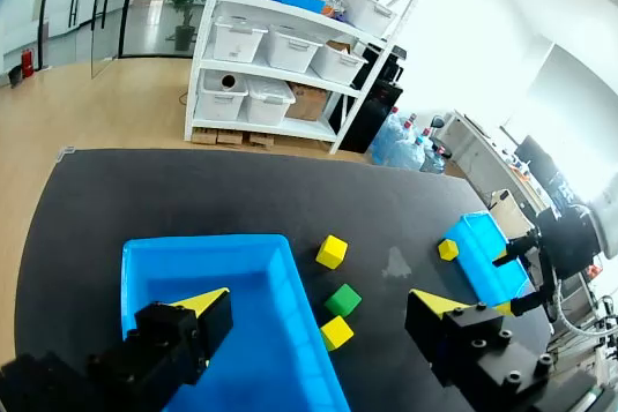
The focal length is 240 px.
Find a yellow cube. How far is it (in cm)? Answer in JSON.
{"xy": [332, 254], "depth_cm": 31.7}
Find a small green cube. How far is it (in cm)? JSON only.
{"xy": [344, 300], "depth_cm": 27.8}
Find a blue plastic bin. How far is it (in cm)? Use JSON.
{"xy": [481, 252], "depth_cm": 40.8}
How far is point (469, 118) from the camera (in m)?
2.332
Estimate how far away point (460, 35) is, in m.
1.750
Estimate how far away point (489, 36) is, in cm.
175.0
